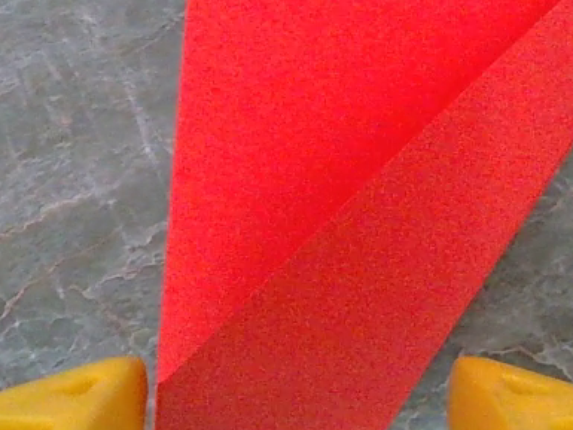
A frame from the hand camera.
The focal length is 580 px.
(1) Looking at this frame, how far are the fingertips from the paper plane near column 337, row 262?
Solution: The gap from the gripper tips to the paper plane near column 337, row 262 is around 0.023 m.
